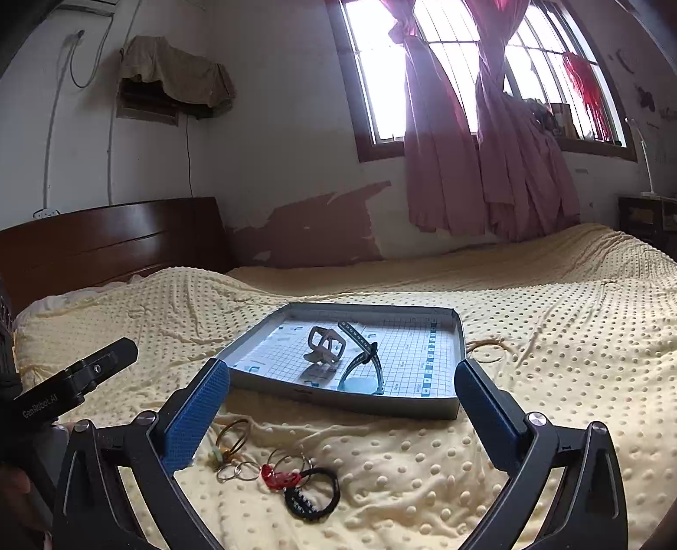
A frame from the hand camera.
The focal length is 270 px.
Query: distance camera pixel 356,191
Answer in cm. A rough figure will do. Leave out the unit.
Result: 125
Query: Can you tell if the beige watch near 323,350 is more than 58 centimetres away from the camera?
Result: no
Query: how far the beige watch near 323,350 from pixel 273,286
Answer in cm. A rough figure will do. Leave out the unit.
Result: 78
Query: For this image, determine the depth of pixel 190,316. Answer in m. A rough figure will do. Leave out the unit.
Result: 0.58
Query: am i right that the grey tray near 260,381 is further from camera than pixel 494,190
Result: no
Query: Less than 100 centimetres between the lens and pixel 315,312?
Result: yes
